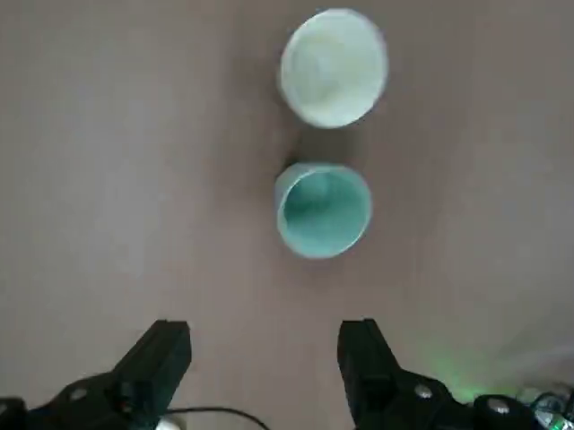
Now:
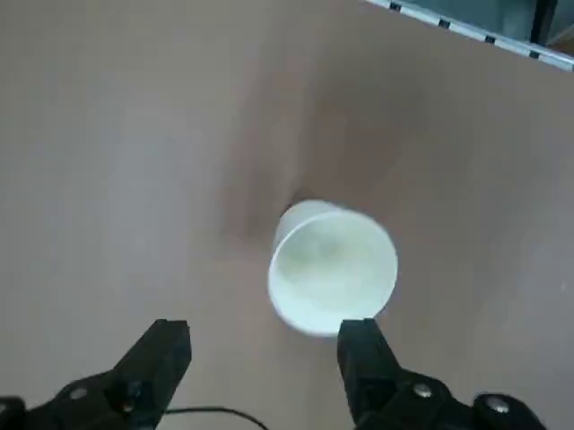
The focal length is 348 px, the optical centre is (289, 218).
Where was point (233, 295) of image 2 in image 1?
[244, 140]
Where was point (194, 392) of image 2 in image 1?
[217, 237]
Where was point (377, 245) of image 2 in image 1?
[366, 56]
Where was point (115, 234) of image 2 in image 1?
[134, 85]
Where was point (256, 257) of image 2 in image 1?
[261, 103]
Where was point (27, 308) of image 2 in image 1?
[61, 163]
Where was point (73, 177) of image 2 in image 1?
[90, 29]
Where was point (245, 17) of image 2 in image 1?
out of view
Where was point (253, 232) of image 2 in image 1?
[256, 78]
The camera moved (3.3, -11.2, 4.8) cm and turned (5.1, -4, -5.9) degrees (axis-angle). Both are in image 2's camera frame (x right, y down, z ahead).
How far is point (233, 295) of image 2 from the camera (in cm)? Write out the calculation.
Match in image 1: (244, 140)
Lens distortion: small
With the camera's turn undone = (244, 140) rotated by (-5.1, 4, 5.9) degrees = (275, 169)
Shift in y = 169 - 295 = -126 px
Pixels from centre = 169 - 218 = -49 px
Depth = (focal length × move down - pixels from centre × move ahead) / shift = (348 × (-11.2) - (-49) × 4.8) / (-126) = (-3897.6 - (-235.2)) / (-126) = -3662.4 / (-126) = 29.1 cm
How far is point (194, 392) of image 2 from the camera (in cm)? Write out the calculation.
Match in image 1: (217, 237)
Lens distortion: small
With the camera's turn undone = (217, 237) rotated by (-5.1, 4, 5.9) degrees = (238, 262)
Shift in y = 262 - 392 = -130 px
Pixels from centre = 262 - 218 = 44 px
Depth = (focal length × move down - pixels from centre × move ahead) / shift = (348 × (-11.2) - 44 × 4.8) / (-130) = (-3897.6 - 211.2) / (-130) = -4108.8 / (-130) = 31.6 cm
